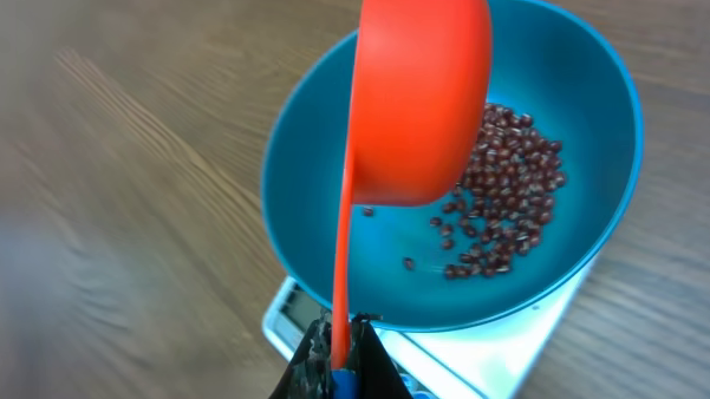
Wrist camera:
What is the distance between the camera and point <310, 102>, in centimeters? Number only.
22.3
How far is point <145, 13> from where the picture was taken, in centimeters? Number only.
59.7
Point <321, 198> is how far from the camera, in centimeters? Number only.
23.0
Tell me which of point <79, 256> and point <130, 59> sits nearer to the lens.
point <79, 256>
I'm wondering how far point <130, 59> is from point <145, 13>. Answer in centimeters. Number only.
9.9
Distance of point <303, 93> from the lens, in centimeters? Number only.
21.8
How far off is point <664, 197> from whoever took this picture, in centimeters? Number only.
21.4
